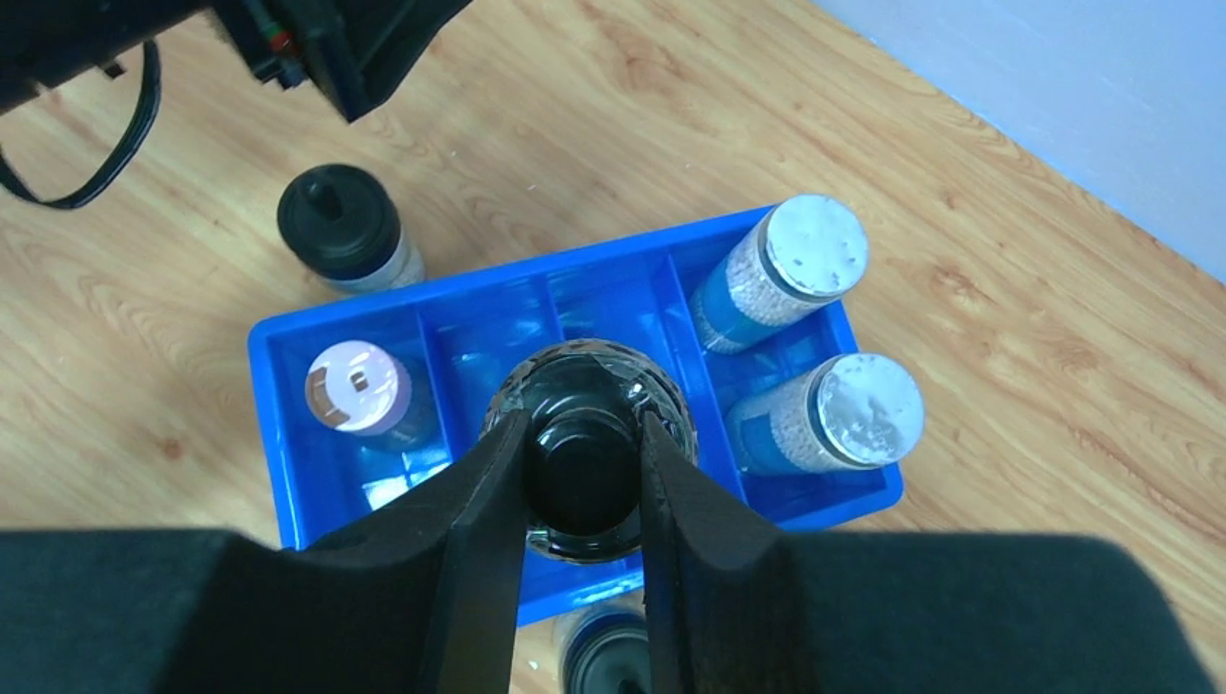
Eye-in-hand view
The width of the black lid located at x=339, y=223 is 59 millimetres.
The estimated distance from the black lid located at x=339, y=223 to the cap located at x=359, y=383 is 90 millimetres.
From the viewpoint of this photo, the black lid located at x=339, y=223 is 337 millimetres away.
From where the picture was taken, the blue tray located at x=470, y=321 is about 426 millimetres away.
